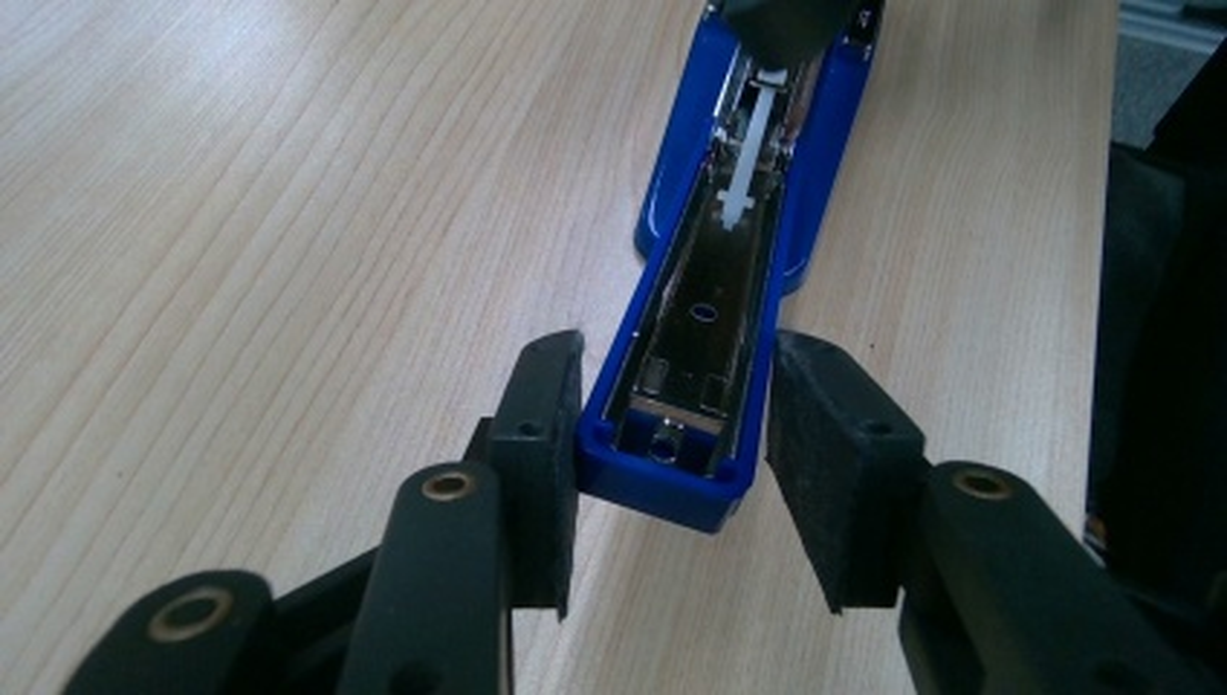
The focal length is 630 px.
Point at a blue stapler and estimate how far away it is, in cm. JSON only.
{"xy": [768, 97], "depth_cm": 15.3}
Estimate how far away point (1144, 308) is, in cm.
24.7
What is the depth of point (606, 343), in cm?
17.2
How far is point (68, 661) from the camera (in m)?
0.144
